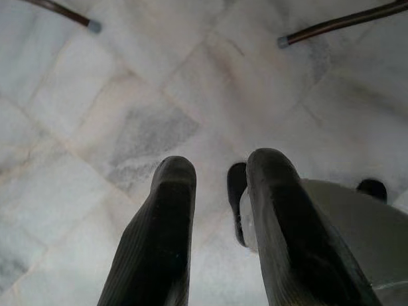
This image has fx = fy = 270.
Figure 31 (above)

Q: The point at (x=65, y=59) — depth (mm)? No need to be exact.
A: 700 mm.
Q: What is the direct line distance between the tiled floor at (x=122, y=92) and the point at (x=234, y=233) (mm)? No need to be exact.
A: 449 mm.
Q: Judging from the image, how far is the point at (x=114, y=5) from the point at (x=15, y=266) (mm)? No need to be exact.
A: 718 mm.
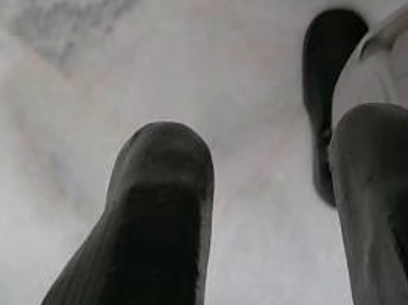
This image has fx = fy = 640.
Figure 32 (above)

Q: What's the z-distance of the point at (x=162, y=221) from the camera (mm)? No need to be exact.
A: 74 mm.
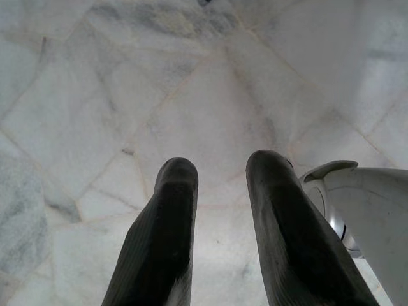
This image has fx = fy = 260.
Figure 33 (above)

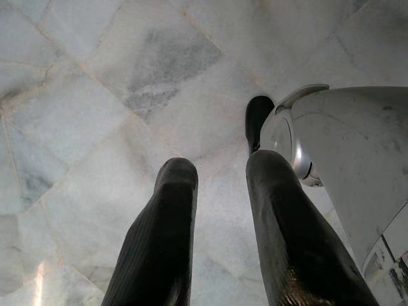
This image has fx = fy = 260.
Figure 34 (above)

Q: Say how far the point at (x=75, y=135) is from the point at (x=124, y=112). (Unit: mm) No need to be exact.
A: 146 mm.
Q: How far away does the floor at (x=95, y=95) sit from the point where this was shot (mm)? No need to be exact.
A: 649 mm.
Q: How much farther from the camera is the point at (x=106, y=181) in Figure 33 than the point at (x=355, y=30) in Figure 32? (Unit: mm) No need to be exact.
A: 95 mm.
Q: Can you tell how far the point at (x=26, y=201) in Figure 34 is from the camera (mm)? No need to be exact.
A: 718 mm.
